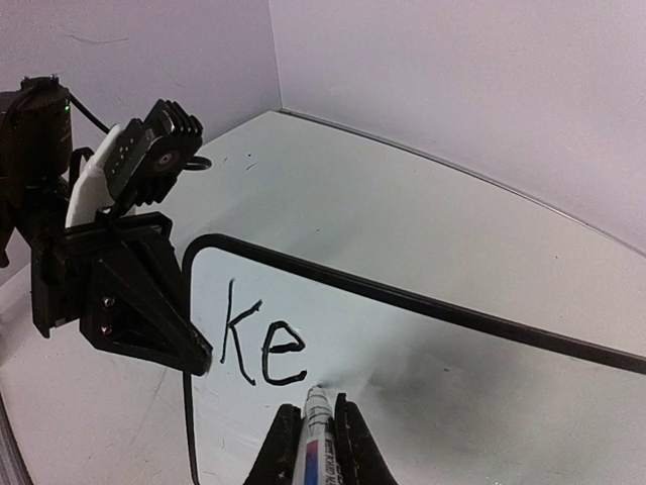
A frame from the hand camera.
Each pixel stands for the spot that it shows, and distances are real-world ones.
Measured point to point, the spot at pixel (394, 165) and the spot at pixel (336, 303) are 46 centimeters apart.
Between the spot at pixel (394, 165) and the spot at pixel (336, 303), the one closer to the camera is the spot at pixel (336, 303).
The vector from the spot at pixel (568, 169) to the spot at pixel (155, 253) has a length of 55 centimeters.
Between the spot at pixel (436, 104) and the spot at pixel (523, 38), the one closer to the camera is the spot at pixel (523, 38).
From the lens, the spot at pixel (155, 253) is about 18 centimeters away.
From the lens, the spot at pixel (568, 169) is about 43 centimeters away.
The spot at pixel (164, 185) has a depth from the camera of 17 centimeters.
